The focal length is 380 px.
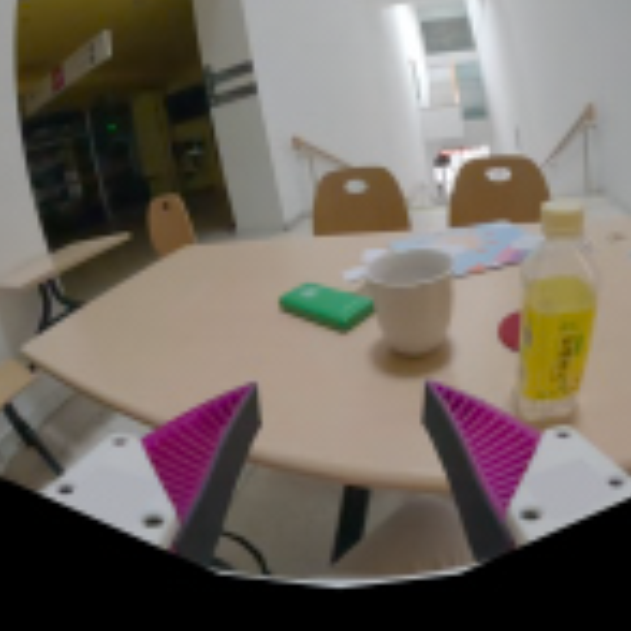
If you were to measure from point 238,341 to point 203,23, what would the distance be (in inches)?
168.14

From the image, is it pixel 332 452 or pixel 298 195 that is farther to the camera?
pixel 298 195

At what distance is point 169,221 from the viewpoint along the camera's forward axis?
186.0 centimetres

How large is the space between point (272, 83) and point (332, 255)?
369.6 cm

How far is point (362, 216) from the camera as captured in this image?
142.0 cm

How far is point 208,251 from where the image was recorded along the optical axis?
0.908 m

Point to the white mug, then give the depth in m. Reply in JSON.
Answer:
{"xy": [409, 298], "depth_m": 0.326}

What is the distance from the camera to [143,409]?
38.0 cm

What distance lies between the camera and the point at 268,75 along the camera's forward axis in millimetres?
3418

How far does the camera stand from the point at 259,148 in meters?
3.708

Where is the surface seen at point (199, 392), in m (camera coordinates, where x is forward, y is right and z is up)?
(0.397, -0.127, -0.089)

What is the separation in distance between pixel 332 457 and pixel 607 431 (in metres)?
0.220

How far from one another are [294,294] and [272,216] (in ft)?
12.357

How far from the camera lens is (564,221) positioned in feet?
0.656

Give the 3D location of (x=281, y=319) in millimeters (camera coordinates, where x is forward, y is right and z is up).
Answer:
(516, -47, -7)

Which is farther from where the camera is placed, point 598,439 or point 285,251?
point 285,251

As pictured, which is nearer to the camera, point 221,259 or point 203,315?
point 203,315

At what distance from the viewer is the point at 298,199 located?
423.5cm

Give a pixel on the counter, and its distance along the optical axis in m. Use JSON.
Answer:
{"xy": [225, 336], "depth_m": 0.502}
